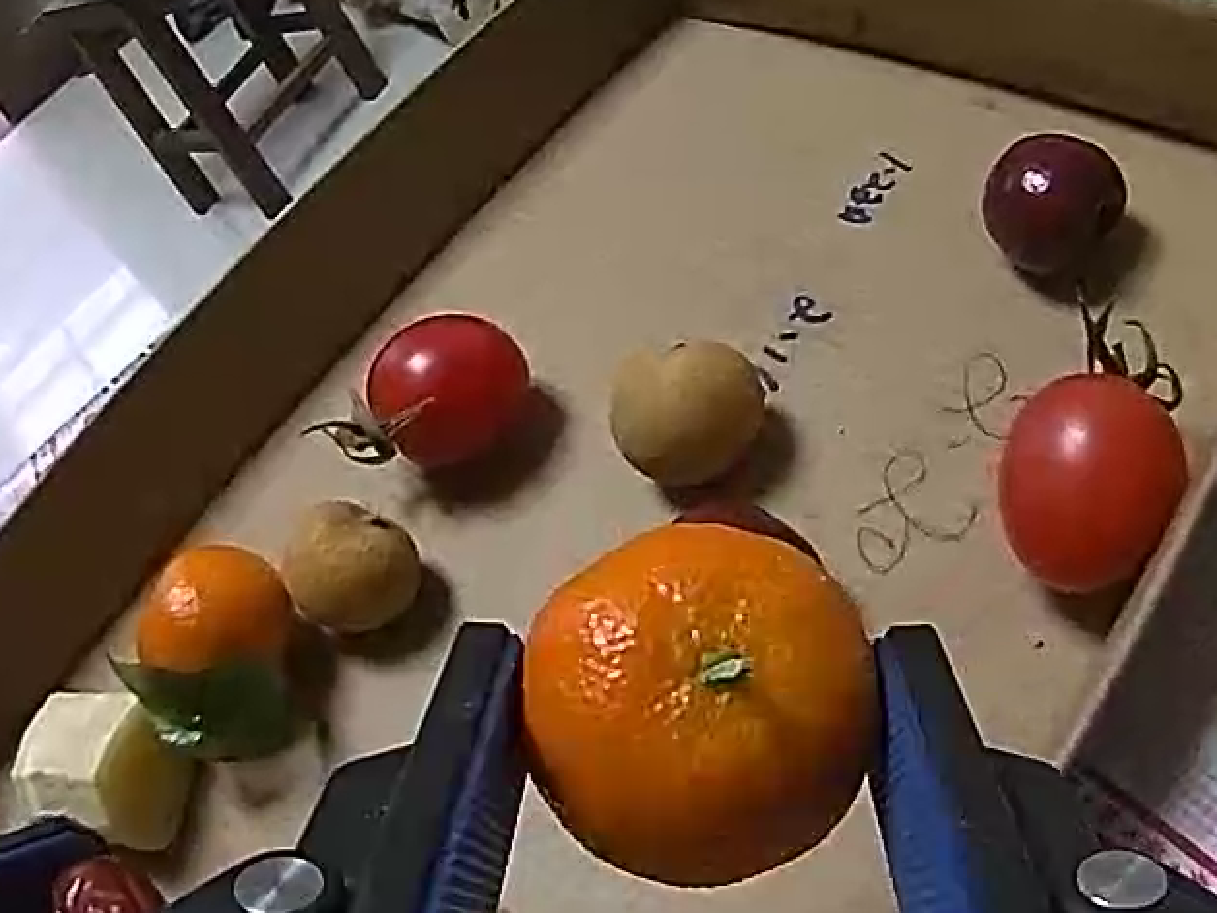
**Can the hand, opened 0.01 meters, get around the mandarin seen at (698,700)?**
No.

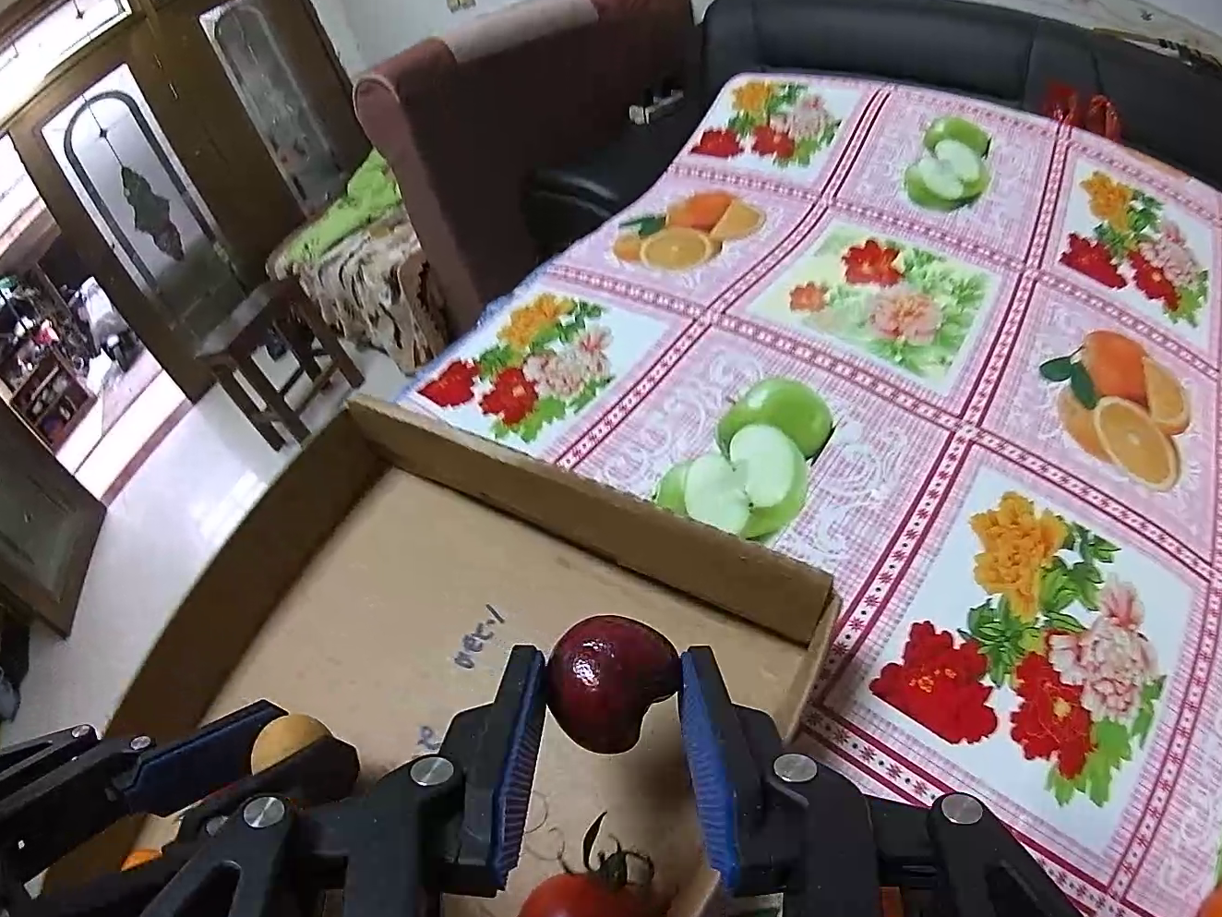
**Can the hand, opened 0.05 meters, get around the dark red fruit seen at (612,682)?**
Yes.

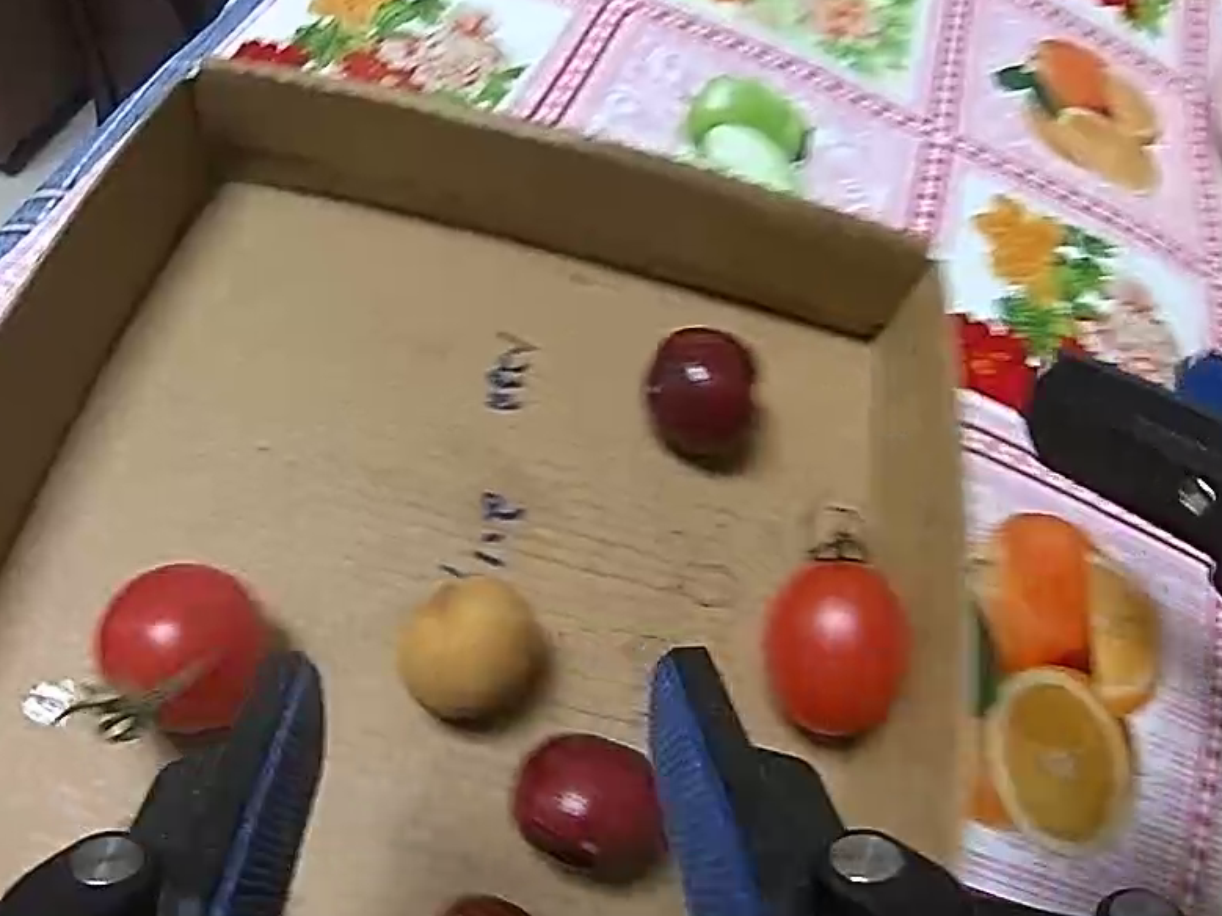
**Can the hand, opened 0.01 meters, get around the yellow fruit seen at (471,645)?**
No.

